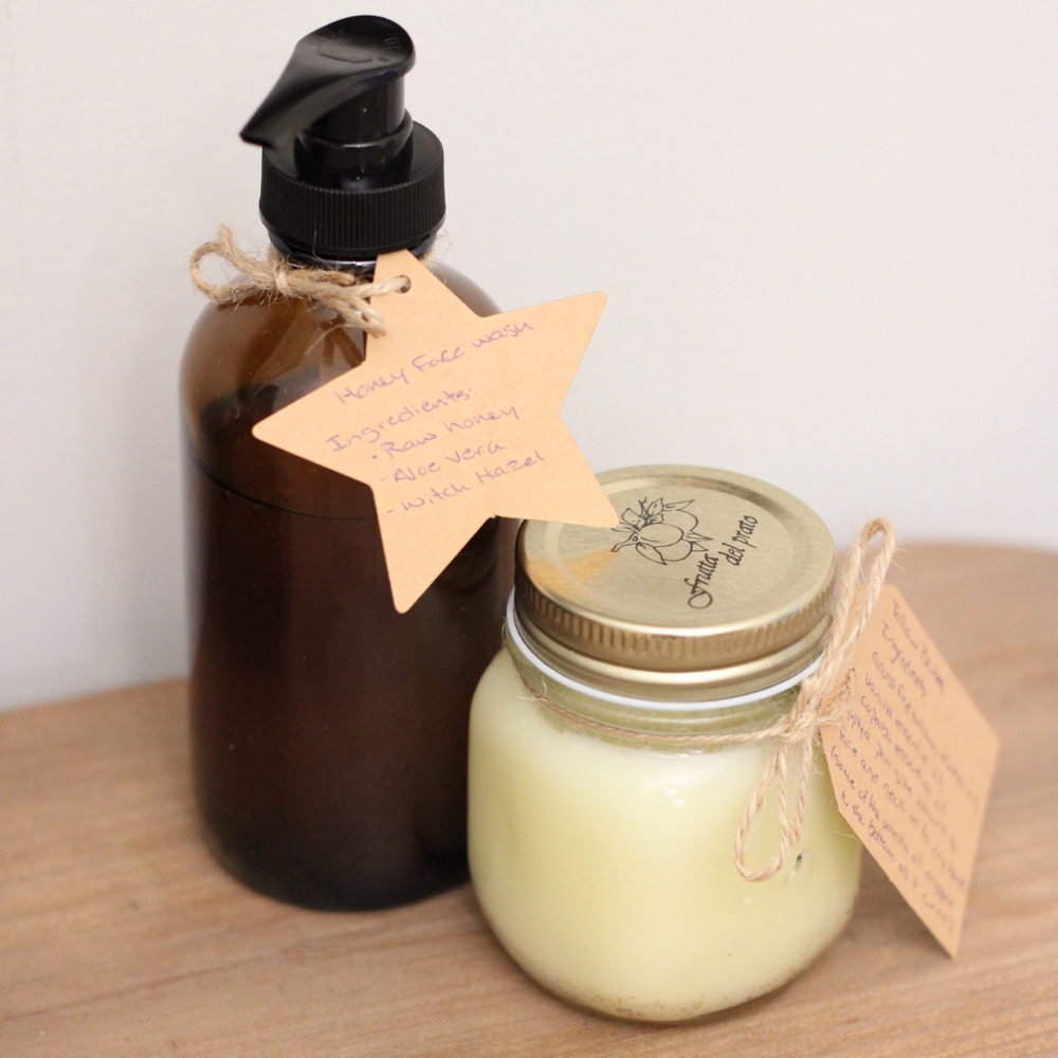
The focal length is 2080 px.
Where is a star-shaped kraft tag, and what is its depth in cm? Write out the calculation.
Position in the image: (454, 422)
Edge pixels: (349, 476), (603, 305)
Apparent size = √((603 - 349)² + (476 - 305)²) = 306 px
Physical size ≈ 6.2 cm
Distance = focal length × physical size / apparent size = 2080 × 6.2 / 306 = 42.1 cm
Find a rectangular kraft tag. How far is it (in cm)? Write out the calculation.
Position in the image: (913, 766)
Edge pixels: (885, 588), (951, 953)
Apparent size = √((951 - 885)² + (953 - 588)²) = 371 px
Physical size ≈ 8.3 cm
Distance = focal length × physical size / apparent size = 2080 × 8.3 / 371 = 46.5 cm
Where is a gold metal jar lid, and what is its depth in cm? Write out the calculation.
Position in the image: (679, 587)
Edge pixels: (514, 600), (832, 575)
Apparent size = √((832 - 514)² + (600 - 575)²) = 319 px
Physical size ≈ 6.5 cm
Distance = focal length × physical size / apparent size = 2080 × 6.5 / 319 = 42.4 cm
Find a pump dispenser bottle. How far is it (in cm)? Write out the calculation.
Position in the image: (308, 530)
Edge pixels: (327, 29), (327, 905)
Apparent size = 905 - 29 = 876 px
Physical size ≈ 18.9 cm
Distance = focal length × physical size / apparent size = 2080 × 18.9 / 876 = 44.9 cm
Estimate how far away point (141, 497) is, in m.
0.544
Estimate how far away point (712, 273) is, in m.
0.562
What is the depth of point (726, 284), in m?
0.566
